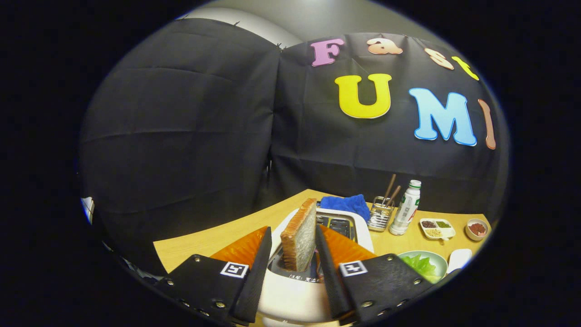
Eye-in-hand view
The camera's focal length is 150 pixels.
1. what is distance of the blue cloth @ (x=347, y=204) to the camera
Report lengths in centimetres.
Its depth is about 50.6 centimetres.
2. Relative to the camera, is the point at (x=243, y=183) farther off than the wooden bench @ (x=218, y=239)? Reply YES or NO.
YES
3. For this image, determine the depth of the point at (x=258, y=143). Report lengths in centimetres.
The depth is 97.6 centimetres.
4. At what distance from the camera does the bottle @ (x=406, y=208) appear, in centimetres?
It's 34.0 centimetres away.
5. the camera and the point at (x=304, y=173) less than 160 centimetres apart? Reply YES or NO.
YES
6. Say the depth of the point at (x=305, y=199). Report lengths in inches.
Depth: 27.9 inches.
